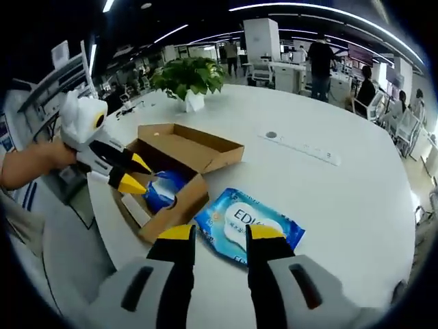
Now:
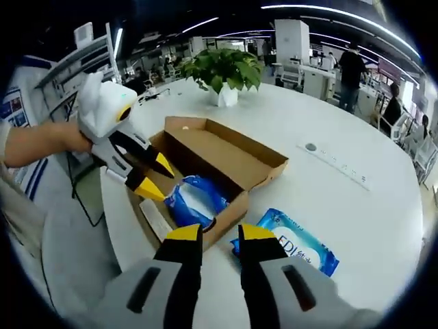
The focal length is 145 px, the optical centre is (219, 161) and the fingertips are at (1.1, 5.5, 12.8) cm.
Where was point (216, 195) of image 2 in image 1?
[180, 182]
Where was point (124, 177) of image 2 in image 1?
[106, 176]
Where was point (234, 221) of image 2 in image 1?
[196, 201]
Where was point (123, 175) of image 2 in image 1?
[105, 173]
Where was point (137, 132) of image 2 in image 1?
[113, 139]
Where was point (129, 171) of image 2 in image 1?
[109, 169]
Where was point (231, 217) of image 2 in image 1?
[192, 197]
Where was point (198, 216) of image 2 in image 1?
[166, 199]
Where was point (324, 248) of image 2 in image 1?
[284, 218]
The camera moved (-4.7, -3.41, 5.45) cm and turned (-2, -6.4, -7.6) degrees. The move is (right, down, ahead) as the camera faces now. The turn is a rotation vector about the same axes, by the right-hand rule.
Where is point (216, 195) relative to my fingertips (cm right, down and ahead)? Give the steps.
Same point in image 1: (180, 182)
Lens distortion: small
With the camera's turn undone = (180, 182) rotated by (2, 6.4, 7.6) degrees = (195, 172)
Disparity in y = 172 - 195 = -23 px
Pixels from centre = 172 - 161 = 11 px
Depth = (focal length * move down - pixels from centre * move ahead) / disparity = (145 * (-3.41) - 11 * 5.45) / (-23) = (-494.45 - 59.95) / (-23) = -554.4 / (-23) = 24.1 cm
Right of the camera = (x - centre x) * depth / focal length = (216 - 219) * 24.1 / 145 = -0.5 cm
Down from the camera = (y - centre y) * depth / focal length = (195 - 161) * 24.1 / 145 = 5.7 cm
Offset = (right, down, depth) - fingertips = (-0.5, 5.7, 24.1) - (1.1, 5.5, 12.8) = (-1.6, 0.2, 11.3) cm
Would the fingertips close on that exact spot? no
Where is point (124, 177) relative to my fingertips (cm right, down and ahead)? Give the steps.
Same point in image 1: (106, 176)
Lens distortion: too large to triangulate
Depth: about 16.1 cm
Right of the camera: about -12.6 cm
Down from the camera: about 2.1 cm
Offset = (right, down, depth) - fingertips = (-12.6, 2.1, 16.1) - (1.1, 5.5, 12.8) = (-13.7, -3.4, 3.3) cm
Would the fingertips close on that exact spot? no
